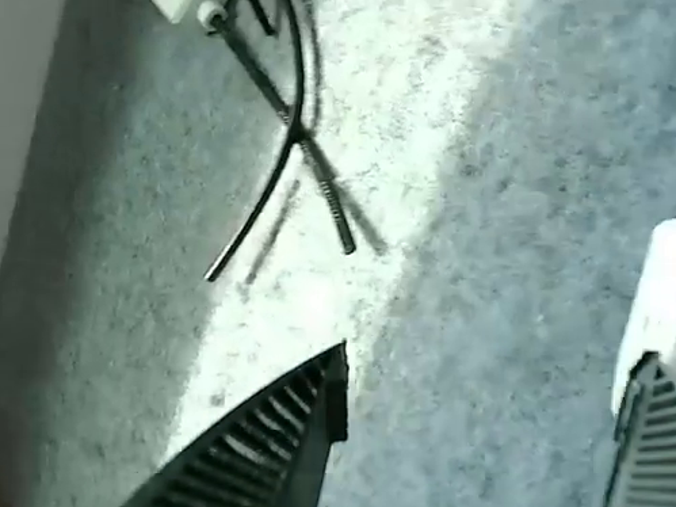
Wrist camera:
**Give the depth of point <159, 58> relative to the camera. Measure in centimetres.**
Roughly 30.3 cm.

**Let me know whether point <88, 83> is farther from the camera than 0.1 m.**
Yes.

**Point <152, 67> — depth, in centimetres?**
Roughly 30.6 cm.

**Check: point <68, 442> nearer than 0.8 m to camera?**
Yes.

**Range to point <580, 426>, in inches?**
Roughly 6.1 in.

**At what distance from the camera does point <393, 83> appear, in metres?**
Roughly 0.207 m.

